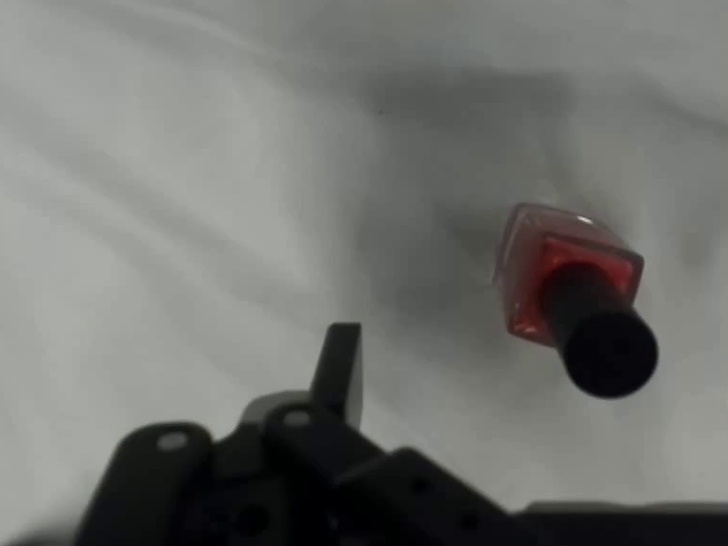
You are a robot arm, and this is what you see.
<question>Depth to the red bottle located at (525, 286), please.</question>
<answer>About 0.167m.</answer>
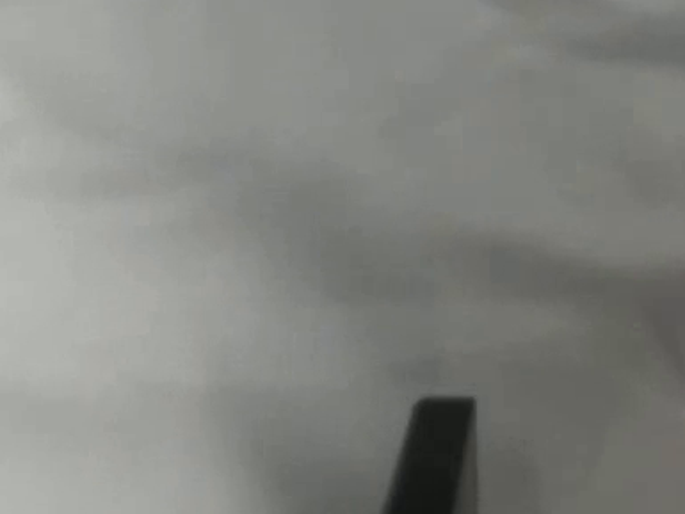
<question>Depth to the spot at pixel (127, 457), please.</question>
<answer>About 0.203m.</answer>
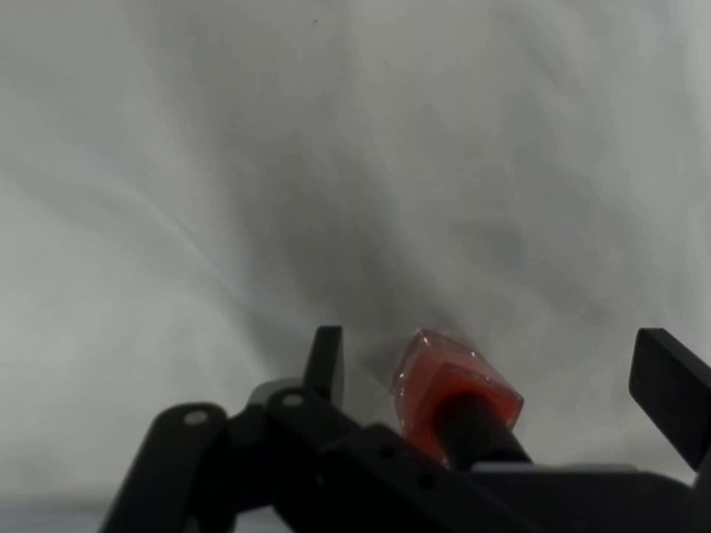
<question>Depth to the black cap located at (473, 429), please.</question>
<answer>About 0.130m.</answer>
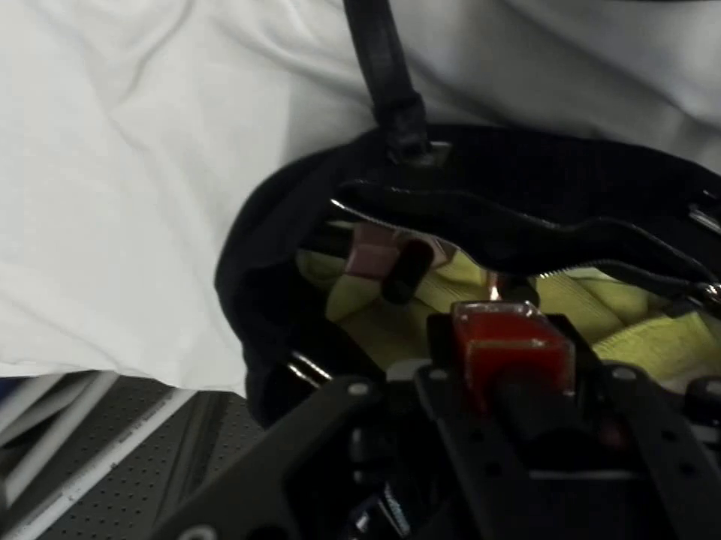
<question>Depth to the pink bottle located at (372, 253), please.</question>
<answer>About 0.317m.</answer>
